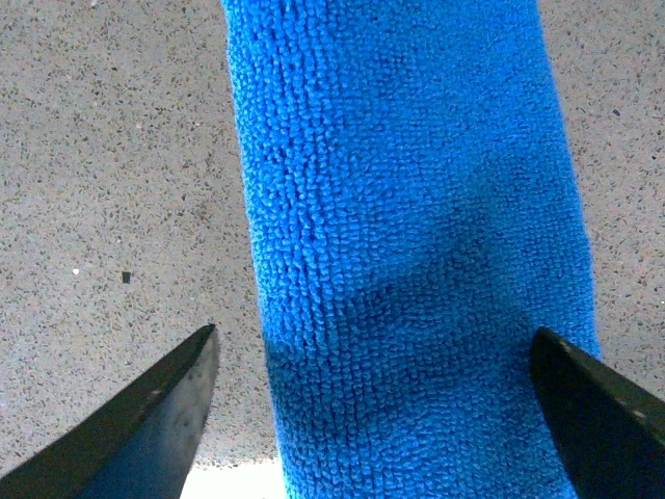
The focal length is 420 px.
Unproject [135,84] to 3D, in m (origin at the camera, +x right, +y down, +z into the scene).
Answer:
(-0.121, -0.105, 0.254)

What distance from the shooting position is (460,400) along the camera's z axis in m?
0.09

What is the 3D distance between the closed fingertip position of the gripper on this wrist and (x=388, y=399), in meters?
0.02

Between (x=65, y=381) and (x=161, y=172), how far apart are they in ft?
0.48

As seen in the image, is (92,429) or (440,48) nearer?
(92,429)

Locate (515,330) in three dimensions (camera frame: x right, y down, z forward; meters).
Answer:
(0.044, 0.018, 0.098)

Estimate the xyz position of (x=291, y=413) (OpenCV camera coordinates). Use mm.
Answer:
(-8, 32, 84)

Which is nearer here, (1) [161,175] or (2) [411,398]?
(2) [411,398]

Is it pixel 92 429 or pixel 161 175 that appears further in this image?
pixel 161 175

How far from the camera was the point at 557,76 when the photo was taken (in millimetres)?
234

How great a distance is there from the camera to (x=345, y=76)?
0.08 metres

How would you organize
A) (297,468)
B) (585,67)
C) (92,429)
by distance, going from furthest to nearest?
(585,67)
(297,468)
(92,429)

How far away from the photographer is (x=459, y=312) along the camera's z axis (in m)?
0.09

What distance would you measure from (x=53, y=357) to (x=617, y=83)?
37.7 centimetres

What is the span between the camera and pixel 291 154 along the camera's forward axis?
0.268ft

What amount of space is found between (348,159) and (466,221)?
1.26 inches

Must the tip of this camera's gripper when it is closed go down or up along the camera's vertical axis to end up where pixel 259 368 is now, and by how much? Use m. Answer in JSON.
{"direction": "down", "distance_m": 0.047}

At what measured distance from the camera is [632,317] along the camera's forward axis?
23.3 cm

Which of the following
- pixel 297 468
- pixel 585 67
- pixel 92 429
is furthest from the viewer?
pixel 585 67

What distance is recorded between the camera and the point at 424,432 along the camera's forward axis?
85 mm

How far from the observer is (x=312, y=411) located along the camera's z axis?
0.08 meters

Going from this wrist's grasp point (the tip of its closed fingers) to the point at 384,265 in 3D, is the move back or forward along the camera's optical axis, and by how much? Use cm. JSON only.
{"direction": "back", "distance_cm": 1.7}

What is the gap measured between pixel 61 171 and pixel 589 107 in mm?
319

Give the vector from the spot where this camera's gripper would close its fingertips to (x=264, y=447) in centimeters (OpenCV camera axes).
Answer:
(-5.0, 9.6, 15.0)

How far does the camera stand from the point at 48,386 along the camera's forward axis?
26.3 centimetres

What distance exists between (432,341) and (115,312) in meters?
0.23

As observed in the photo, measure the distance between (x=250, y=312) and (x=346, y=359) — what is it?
177mm
